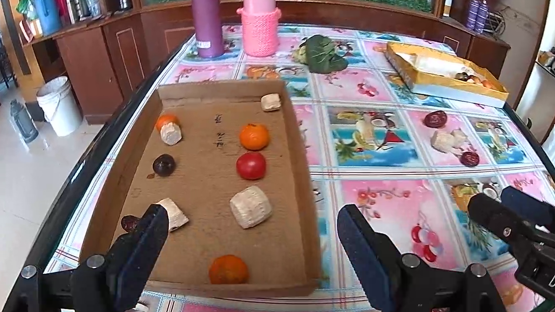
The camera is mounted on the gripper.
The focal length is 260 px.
Putting the red tomato at pixel (251, 166) into the spot the dark fruit at pixel (164, 164) currently occupies means moving it which way in the image, left or right?
Answer:
left
If the image were flipped horizontally, which would be further left, the dark fruit at pixel (164, 164) or the red tomato at pixel (251, 166)?
Answer:
the red tomato
